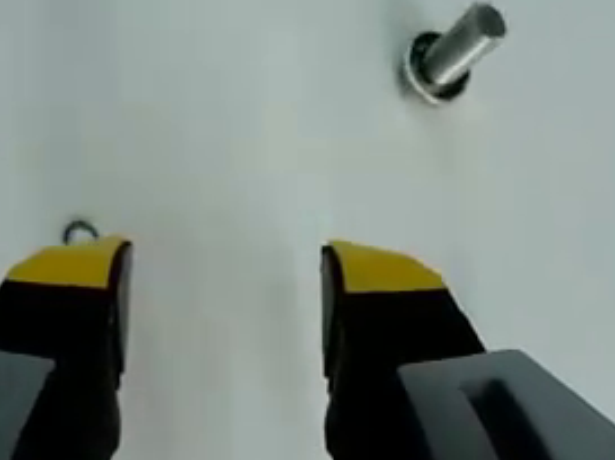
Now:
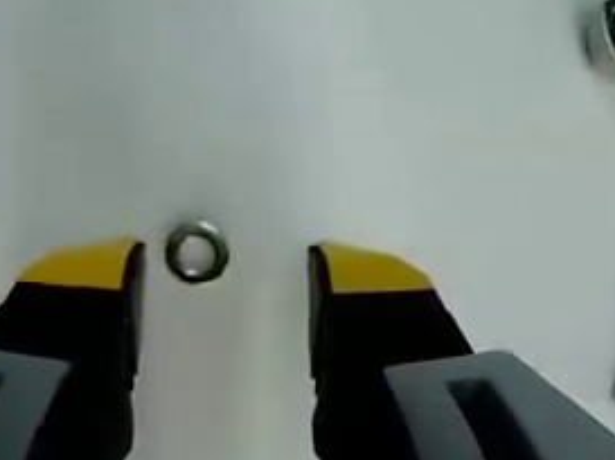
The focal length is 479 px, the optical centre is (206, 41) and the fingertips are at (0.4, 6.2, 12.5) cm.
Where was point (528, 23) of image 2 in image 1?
[340, 66]
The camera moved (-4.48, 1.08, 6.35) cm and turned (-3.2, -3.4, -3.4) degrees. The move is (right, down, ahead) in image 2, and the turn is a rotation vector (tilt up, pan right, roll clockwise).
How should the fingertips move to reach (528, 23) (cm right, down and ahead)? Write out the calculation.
Same point in image 1: (340, 66)
Lens distortion: too large to triangulate
Depth by eye ≈ 15.3 cm
Right of the camera ≈ 12.3 cm
Down from the camera ≈ -0.7 cm
From the fingertips = (right, down, depth) − fingertips = (12.3, -0.7, 15.3) − (0.4, 6.2, 12.5) = (11.9, -6.9, 2.8) cm
Between the fingers? no
